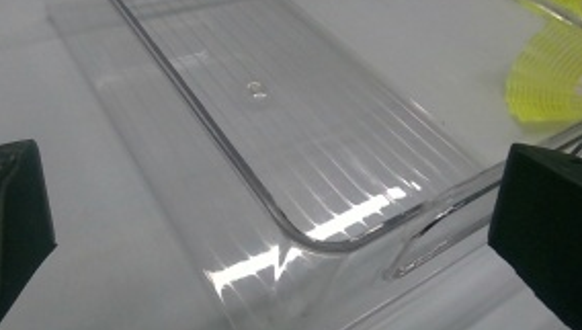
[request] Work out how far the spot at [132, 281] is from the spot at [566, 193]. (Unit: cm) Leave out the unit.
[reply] 21
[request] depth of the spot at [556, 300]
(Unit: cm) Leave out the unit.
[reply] 8
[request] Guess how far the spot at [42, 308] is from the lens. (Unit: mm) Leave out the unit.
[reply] 209
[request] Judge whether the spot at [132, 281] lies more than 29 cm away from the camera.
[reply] No
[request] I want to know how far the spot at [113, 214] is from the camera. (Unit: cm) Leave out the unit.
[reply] 26
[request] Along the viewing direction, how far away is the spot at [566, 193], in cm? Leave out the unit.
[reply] 8
